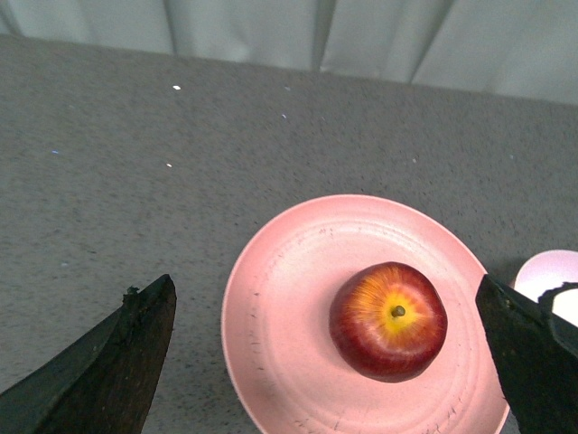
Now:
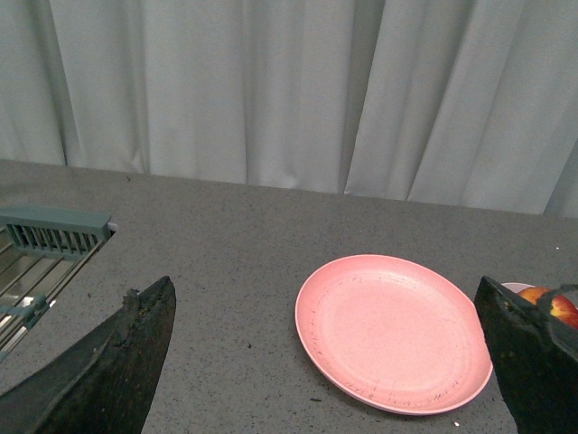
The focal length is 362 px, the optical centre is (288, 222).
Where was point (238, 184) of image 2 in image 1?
[160, 55]
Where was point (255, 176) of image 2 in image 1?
[186, 40]
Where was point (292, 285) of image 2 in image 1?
[228, 241]
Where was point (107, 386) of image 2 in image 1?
on the gripper
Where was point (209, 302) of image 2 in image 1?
[100, 278]
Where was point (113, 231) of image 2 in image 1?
out of view
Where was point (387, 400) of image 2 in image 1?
out of view
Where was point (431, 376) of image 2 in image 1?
[419, 401]
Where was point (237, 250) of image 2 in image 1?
[149, 179]
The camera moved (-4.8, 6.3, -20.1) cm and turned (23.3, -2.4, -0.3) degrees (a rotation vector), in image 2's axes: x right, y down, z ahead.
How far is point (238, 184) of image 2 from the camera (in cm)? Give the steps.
In image 1: (160, 55)
Lens distortion: small
Corrected for the turn = (160, 55) rotated by (-23.3, 2.4, 0.3) degrees = (188, 213)
Disparity in x = 188 - 238 = -50 px
Pixels from centre = 188 - 288 = -100 px
Depth = (focal length * move right - pixels from centre * move ahead) / disparity = (362 * (-4.8) - (-100) * (-20.1)) / (-50) = (-1737.6 - 2010) / (-50) = -3747.6 / (-50) = 75.0 cm
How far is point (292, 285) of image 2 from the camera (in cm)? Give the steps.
In image 1: (228, 241)
Lens distortion: small
Corrected for the turn = (228, 241) rotated by (-23.3, 2.4, 0.3) degrees = (237, 400)
Disparity in y = 400 - 285 = 115 px
Pixels from centre = 400 - 222 = 178 px
Depth = (focal length * move down - pixels from centre * move ahead) / disparity = (362 * 6.3 - 178 * (-20.1)) / 115 = (2280.6 - (-3577.8)) / 115 = 5858.4 / 115 = 50.9 cm
